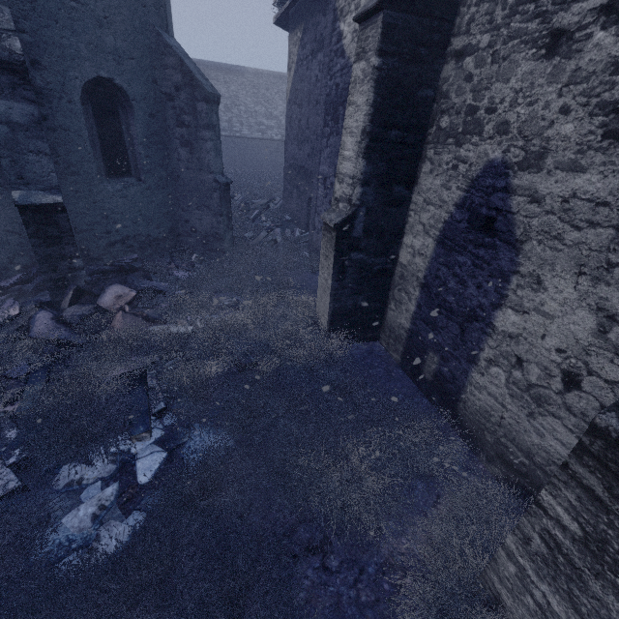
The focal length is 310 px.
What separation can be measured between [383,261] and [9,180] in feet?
19.4

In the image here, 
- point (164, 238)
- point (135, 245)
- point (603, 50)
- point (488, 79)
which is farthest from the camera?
point (164, 238)

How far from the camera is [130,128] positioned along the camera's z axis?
6812mm

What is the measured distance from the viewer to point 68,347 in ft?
16.1

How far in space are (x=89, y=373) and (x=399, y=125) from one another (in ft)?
17.7

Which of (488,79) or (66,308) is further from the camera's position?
(66,308)

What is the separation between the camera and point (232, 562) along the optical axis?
2.58 metres

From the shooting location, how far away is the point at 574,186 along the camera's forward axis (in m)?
2.69

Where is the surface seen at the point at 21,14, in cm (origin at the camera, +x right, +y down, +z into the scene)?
(-453, -464, 487)

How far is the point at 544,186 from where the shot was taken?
292cm

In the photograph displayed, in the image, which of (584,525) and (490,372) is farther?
(490,372)

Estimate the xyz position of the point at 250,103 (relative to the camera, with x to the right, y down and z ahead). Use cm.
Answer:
(-582, -2043, 3077)

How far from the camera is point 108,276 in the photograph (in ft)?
20.5

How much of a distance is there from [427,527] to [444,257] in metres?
3.19

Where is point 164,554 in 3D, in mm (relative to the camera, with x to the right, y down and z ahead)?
(-1198, 2032, 2564)

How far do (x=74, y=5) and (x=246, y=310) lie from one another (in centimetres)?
602

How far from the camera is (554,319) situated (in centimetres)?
293

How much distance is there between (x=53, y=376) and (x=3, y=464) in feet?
3.78

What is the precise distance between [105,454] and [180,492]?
928mm

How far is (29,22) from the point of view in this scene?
496cm

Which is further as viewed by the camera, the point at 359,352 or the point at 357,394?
the point at 359,352

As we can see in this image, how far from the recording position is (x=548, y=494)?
1891mm

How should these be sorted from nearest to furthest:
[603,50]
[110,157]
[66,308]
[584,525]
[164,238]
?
[584,525], [603,50], [66,308], [110,157], [164,238]
